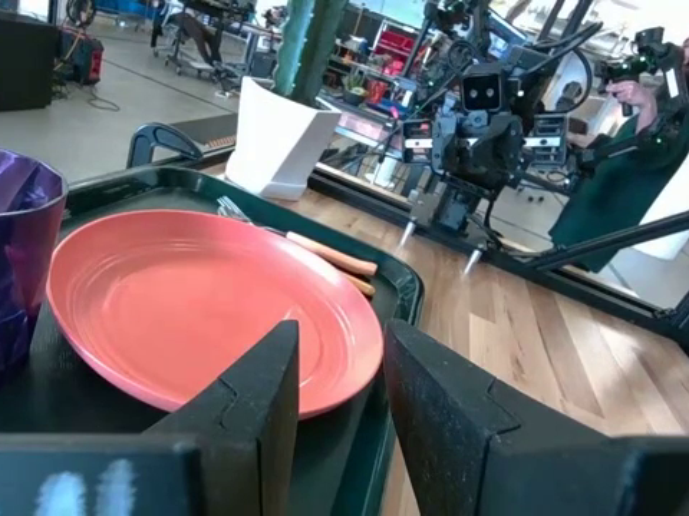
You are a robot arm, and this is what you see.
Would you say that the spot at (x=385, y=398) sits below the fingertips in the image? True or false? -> True.
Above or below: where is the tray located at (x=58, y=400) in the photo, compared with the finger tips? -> Below.
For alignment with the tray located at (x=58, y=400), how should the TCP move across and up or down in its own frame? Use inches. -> left by 6.0, then down by 4.3
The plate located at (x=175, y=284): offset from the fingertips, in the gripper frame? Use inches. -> left by 4.7, then down by 3.7, then forward by 10.3
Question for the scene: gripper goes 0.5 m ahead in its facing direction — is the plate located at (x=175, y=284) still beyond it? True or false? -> False.
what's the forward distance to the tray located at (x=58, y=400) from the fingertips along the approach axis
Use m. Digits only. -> 0.124
